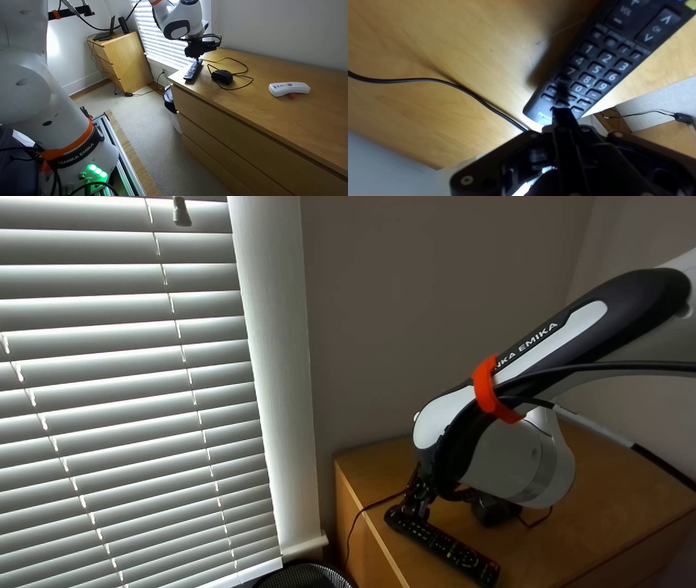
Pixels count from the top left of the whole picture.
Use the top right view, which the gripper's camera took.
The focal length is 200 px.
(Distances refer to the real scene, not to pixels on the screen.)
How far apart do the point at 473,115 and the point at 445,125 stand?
0.049 metres

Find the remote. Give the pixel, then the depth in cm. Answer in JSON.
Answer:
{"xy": [594, 63], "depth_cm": 14.0}

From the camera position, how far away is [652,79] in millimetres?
175

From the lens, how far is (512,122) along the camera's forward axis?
0.743 ft

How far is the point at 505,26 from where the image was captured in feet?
0.489

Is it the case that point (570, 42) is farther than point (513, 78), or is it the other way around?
point (513, 78)

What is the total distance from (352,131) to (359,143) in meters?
0.020

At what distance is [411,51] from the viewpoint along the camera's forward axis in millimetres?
173

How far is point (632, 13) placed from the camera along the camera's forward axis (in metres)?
0.114

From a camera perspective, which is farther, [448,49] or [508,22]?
[448,49]

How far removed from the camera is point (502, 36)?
15.5 cm

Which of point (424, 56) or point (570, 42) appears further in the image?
point (424, 56)

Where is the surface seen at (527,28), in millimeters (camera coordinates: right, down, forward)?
(3, -52, 149)

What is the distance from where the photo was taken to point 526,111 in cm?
18.6

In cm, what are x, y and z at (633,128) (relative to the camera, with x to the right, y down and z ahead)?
(77.1, 20.5, 139.9)

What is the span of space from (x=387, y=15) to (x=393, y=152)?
0.251 m

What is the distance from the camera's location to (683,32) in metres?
0.144

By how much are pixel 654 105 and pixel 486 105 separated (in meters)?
1.330
